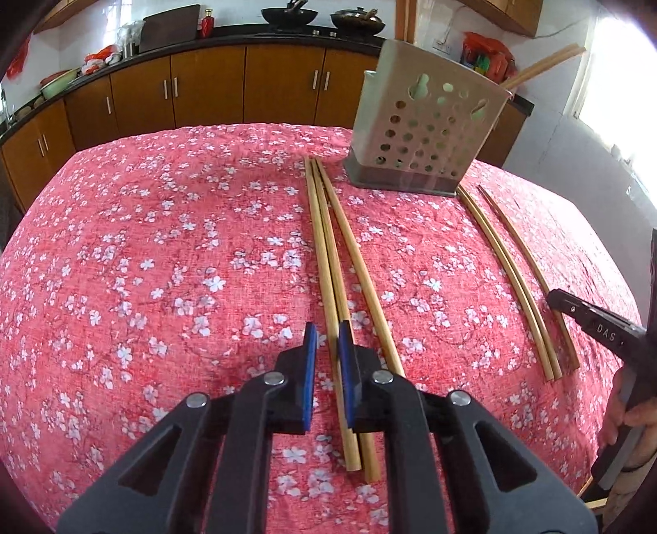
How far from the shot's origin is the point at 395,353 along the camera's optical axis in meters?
0.130

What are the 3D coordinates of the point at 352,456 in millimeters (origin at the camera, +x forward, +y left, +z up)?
(94, -12, -88)

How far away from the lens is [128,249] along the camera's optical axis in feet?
0.481

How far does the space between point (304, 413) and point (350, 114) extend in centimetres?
144.4

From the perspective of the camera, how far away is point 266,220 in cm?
18.7

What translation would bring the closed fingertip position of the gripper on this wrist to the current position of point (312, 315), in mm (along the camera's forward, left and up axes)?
(13, 9, 8)

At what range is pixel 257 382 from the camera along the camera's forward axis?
0.238ft

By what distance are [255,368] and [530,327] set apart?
0.216 m

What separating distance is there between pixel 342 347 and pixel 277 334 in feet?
0.155

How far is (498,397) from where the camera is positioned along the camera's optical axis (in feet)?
0.402

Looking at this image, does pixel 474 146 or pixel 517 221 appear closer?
pixel 474 146

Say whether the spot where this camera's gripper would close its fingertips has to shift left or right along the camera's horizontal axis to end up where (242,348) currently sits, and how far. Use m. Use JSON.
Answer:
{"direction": "left", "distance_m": 0.045}

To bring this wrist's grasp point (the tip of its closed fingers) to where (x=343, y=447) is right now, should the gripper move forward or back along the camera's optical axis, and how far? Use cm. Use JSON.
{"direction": "back", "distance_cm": 3.2}

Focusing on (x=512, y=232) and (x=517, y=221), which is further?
(x=517, y=221)

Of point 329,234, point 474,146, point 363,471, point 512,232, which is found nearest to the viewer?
point 363,471

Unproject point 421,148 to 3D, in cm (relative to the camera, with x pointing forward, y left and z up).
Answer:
(20.6, -8.8, 11.2)

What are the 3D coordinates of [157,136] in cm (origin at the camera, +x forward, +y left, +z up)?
(25.9, 23.8, 18.4)

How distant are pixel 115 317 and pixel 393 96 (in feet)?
0.831

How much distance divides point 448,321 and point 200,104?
1.387 m

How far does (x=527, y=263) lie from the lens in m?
0.215

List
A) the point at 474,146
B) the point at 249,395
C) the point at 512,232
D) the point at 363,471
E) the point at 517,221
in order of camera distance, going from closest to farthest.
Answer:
1. the point at 249,395
2. the point at 363,471
3. the point at 474,146
4. the point at 512,232
5. the point at 517,221

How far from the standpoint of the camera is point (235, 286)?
14.7 cm

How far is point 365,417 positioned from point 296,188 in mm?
195

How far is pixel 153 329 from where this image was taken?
0.388 ft

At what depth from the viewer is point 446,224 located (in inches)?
8.80

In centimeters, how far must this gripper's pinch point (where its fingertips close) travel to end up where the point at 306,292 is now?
3.3

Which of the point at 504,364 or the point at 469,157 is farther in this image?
the point at 469,157
